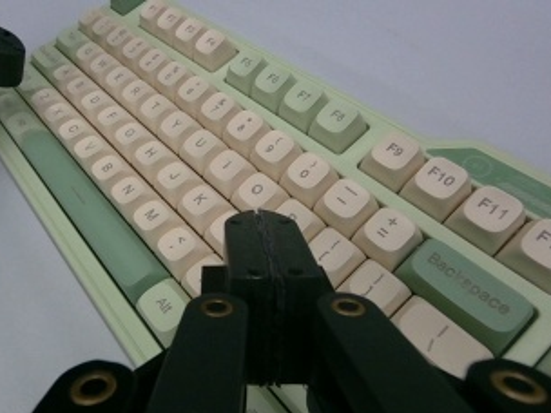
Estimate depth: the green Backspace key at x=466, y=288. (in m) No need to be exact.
Approx. 0.12 metres.
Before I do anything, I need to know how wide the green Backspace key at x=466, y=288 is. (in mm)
Approx. 18 millimetres.
